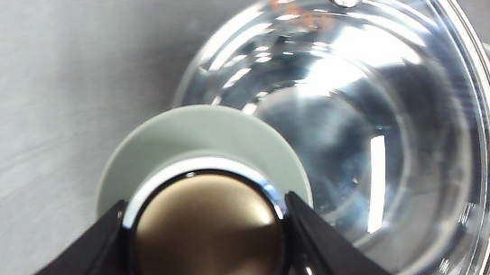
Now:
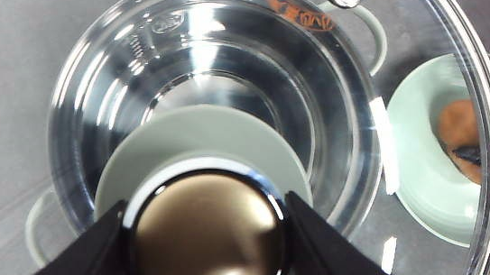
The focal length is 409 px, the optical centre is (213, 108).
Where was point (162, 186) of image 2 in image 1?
moved
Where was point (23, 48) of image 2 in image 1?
[133, 21]
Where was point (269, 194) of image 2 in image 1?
moved
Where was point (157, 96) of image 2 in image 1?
[258, 95]
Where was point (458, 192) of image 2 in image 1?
out of view
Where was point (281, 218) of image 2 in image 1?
on the gripper
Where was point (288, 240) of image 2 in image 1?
on the gripper
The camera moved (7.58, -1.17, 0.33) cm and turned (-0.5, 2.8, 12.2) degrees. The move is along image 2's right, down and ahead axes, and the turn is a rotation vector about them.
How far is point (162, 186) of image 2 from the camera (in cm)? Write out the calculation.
In image 1: it moved, so can't triangulate
Depth ≈ 8.9 cm
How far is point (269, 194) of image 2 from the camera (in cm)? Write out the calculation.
In image 1: it moved, so can't triangulate
Depth ≈ 9.0 cm
